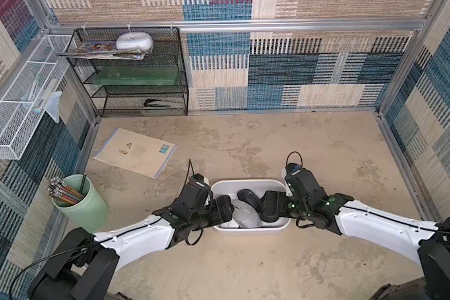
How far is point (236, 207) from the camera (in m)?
0.889
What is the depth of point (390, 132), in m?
1.213
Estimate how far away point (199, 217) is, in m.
0.754
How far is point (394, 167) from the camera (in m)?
1.059
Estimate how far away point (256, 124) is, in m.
1.190
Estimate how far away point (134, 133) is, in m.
1.160
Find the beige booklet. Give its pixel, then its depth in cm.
(140, 154), 109.7 cm
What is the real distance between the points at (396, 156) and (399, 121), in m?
0.141
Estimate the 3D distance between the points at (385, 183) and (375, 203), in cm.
10.2
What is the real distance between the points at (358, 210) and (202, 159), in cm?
60.8
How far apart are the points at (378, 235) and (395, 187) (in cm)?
54.6
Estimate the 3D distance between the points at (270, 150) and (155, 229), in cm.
62.2
